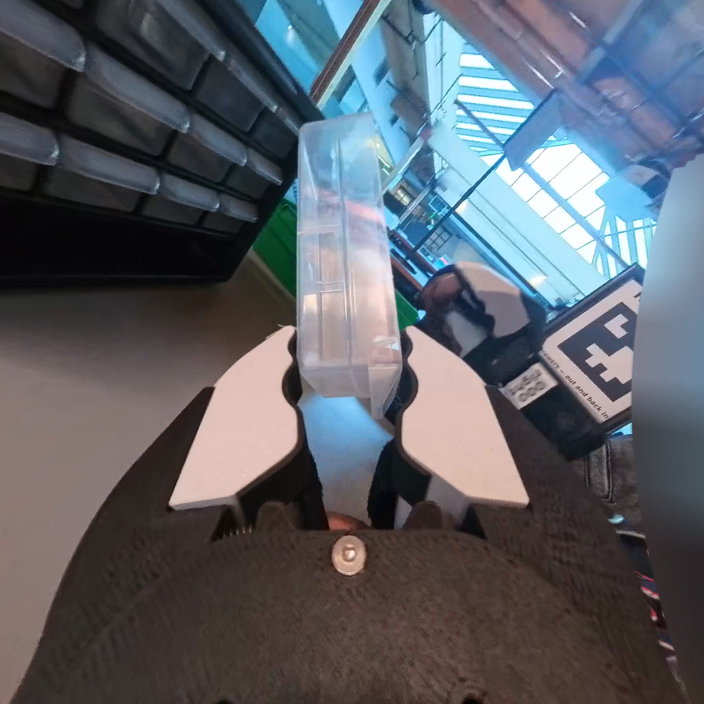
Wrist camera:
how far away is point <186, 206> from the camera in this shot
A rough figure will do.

25cm

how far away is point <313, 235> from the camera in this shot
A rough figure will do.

13cm

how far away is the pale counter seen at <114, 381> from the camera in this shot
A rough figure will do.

20cm

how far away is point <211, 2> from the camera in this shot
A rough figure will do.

15cm

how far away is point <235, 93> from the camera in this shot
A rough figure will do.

21cm

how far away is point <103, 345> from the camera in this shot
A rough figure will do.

21cm

